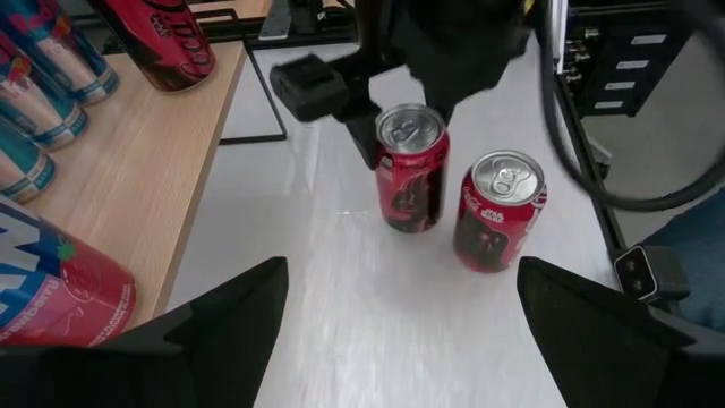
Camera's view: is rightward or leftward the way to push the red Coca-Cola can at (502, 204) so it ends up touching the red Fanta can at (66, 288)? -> leftward
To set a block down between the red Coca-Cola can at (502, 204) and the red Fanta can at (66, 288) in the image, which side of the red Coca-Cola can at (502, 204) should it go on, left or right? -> left
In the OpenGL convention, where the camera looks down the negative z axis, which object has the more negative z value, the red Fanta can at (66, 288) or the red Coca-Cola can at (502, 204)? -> the red Coca-Cola can
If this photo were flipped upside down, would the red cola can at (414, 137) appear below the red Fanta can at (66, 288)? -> yes
